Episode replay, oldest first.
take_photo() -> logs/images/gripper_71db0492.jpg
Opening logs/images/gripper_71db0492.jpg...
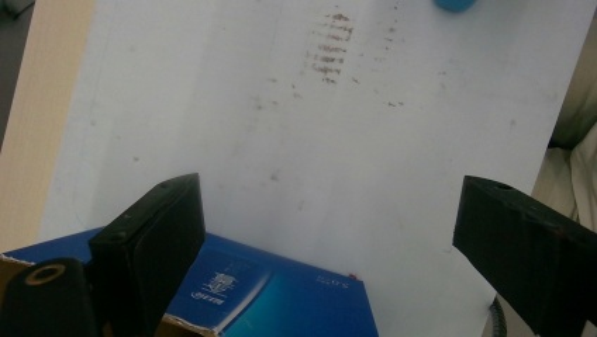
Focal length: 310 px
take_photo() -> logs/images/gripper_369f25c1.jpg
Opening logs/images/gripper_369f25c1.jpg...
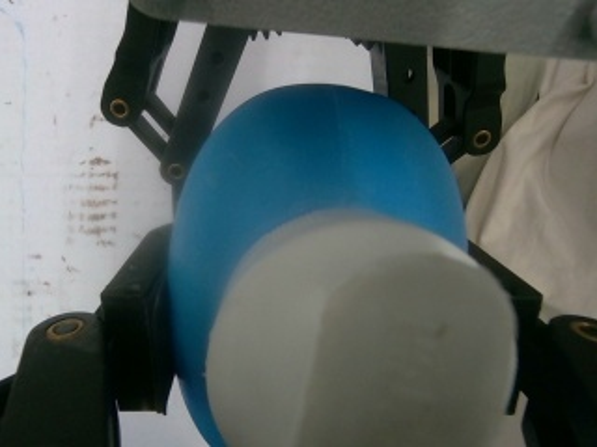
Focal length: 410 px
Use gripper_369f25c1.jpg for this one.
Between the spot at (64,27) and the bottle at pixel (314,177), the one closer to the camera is the bottle at pixel (314,177).
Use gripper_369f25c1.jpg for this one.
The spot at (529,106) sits 44.7 cm from the camera.
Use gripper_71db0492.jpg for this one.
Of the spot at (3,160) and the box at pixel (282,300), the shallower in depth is the box at pixel (282,300).
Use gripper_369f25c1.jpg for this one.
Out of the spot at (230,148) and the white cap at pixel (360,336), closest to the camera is the white cap at pixel (360,336).
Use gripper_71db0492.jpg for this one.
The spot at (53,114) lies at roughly 35.4 cm from the camera.
